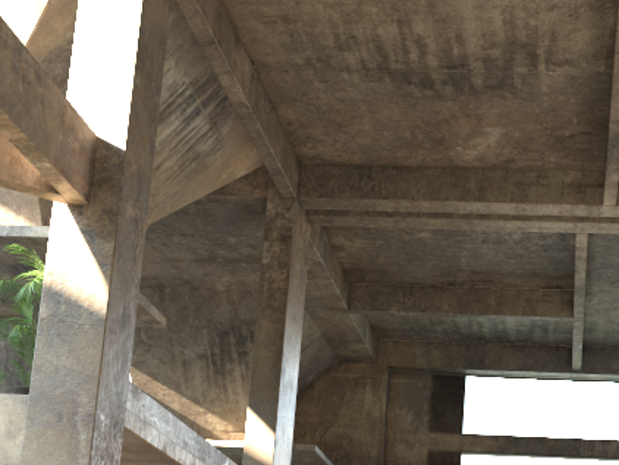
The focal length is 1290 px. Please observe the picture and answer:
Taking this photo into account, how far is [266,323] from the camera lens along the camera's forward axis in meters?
19.1

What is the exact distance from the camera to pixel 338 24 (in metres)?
16.0

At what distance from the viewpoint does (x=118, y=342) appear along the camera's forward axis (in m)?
11.8

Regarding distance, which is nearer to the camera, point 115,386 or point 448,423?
point 115,386

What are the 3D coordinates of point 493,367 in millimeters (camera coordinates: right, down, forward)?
(3945, 2860, 27557)

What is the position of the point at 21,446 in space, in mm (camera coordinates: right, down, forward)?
(-2565, 1914, 11687)

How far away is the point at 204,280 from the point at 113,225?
39.4 feet

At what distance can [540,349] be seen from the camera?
27495mm

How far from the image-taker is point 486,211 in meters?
19.4

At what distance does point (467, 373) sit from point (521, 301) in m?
4.28

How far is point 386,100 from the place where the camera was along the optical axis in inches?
695

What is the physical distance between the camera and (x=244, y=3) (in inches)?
622

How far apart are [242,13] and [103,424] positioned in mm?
6312

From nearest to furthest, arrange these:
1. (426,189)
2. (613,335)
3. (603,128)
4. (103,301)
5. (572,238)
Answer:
(103,301) < (603,128) < (426,189) < (572,238) < (613,335)

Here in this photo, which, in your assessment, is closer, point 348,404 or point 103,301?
point 103,301

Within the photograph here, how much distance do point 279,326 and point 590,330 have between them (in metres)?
9.54

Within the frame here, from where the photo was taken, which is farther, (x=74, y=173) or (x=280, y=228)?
(x=280, y=228)

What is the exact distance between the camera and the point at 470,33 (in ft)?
51.9

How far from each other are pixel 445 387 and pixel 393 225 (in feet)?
27.9

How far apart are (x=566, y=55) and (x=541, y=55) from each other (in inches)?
11.9

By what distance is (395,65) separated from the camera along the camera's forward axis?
1674 centimetres

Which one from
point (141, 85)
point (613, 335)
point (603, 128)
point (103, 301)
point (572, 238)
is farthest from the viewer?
point (613, 335)

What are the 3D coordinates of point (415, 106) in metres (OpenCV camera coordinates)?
(1.44, -1.66, 17.72)
